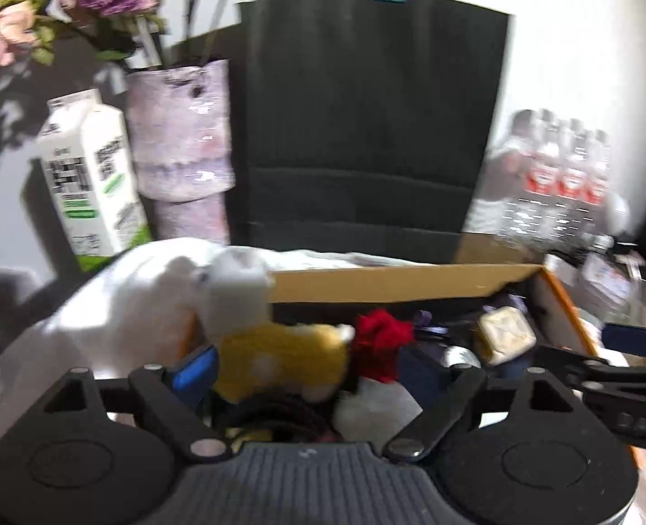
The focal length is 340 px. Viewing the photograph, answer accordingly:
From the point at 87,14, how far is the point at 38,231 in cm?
50.0

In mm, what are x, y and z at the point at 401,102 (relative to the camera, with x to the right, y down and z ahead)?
(78, -158, 303)

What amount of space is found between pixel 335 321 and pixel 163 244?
0.628ft

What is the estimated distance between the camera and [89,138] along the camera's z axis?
0.833 ft

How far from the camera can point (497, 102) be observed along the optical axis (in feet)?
0.928

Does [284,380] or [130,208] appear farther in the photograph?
[130,208]

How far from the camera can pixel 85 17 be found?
0.200m

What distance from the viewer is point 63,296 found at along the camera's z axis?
62.2 centimetres

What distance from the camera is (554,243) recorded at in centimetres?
51.3

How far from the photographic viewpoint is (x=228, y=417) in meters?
0.204

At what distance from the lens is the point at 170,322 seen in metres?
0.285

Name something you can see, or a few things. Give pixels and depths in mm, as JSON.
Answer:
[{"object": "open cardboard box", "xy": [403, 282], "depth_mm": 289}, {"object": "red fabric flower", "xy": [383, 341], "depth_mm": 253}, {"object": "plush toy", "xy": [267, 352], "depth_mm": 225}]

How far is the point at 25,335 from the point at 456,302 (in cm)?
40.6

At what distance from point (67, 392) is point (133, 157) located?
1.089ft

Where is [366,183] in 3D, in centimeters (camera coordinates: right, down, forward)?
(4.7, -8.5, 35.6)

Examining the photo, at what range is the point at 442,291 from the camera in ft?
0.970

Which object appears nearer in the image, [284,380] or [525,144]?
[284,380]

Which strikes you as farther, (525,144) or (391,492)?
(525,144)
